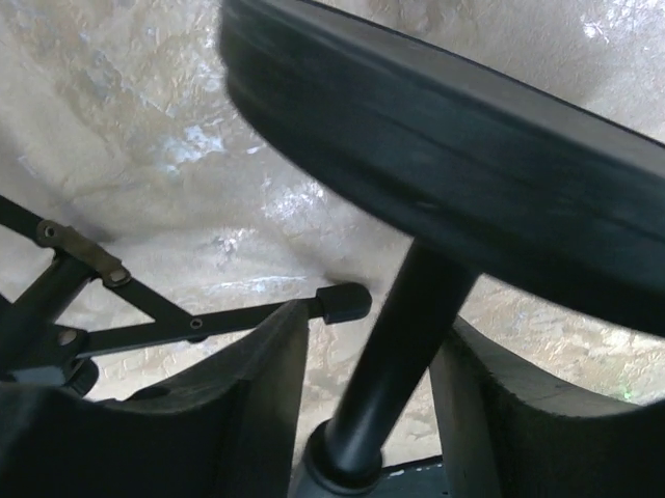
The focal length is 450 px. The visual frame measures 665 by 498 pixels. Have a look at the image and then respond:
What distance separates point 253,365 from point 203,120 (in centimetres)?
9.7

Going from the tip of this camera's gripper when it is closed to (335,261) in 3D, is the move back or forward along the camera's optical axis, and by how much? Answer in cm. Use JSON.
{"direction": "forward", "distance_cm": 3.8}

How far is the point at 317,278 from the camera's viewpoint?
0.632 feet

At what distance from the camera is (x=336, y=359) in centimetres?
22.5

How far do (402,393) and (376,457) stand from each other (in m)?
0.024

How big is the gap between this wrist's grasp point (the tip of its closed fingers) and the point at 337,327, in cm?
6.4

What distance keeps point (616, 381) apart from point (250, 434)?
0.658 ft

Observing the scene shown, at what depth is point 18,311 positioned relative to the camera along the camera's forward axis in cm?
14.9

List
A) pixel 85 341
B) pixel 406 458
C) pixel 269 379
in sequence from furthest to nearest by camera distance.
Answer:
1. pixel 406 458
2. pixel 85 341
3. pixel 269 379

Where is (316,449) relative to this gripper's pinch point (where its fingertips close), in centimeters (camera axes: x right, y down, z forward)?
(-1.5, 2.9, -1.8)

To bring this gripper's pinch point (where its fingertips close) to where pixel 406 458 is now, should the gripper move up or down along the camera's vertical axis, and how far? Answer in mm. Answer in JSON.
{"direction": "down", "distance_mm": 102}

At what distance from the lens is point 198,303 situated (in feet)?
0.697

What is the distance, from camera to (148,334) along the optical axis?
0.535 ft

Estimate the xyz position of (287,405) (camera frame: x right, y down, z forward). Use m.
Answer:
(-0.011, 0.039, 0.112)

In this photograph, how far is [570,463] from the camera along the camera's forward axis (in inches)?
1.85

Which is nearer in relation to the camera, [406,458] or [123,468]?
[123,468]

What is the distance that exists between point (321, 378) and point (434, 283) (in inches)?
5.87

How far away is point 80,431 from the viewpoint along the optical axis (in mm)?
40

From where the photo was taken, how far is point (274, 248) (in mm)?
185

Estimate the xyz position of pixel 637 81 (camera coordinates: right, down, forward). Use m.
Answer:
(0.090, -0.050, 0.126)

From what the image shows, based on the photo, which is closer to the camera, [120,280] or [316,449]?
[316,449]

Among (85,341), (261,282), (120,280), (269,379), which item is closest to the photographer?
(269,379)

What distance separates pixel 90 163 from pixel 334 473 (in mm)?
138

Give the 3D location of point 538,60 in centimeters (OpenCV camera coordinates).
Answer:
(6.0, -5.5, 12.7)

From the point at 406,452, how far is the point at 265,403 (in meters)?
0.214

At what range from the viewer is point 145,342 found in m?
0.162

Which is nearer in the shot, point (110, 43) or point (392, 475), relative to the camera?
point (110, 43)
